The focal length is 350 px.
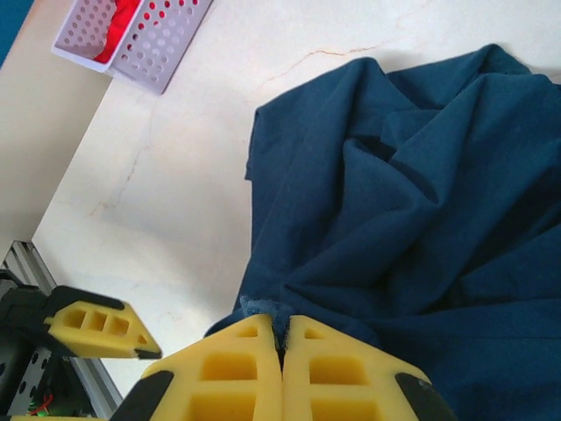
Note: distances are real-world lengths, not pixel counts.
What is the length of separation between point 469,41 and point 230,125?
236 millimetres

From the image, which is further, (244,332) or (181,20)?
(181,20)

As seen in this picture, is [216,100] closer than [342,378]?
No

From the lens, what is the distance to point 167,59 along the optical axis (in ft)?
1.529

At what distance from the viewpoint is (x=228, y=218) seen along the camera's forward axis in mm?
345

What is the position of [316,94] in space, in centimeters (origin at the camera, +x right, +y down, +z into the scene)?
(3.1, -9.8, 29.1)

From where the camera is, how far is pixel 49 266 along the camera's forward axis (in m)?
0.537

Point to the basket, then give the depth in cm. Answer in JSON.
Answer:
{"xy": [162, 48], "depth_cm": 45.4}

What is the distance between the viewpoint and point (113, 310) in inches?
8.04

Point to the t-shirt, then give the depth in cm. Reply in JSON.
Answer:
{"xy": [394, 201], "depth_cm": 19.9}

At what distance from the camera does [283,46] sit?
37.0 centimetres

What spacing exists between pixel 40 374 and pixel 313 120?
25.1 centimetres

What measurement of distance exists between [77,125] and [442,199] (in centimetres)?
66.9

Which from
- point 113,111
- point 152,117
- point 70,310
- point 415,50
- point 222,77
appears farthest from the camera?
point 113,111

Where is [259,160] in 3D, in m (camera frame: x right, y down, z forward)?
(-0.016, -0.042, 0.294)

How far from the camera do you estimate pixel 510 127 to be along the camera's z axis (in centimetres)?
19.4

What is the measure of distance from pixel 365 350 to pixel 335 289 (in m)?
0.152

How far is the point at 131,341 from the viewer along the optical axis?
7.86 inches

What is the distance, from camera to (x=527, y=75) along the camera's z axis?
0.649ft
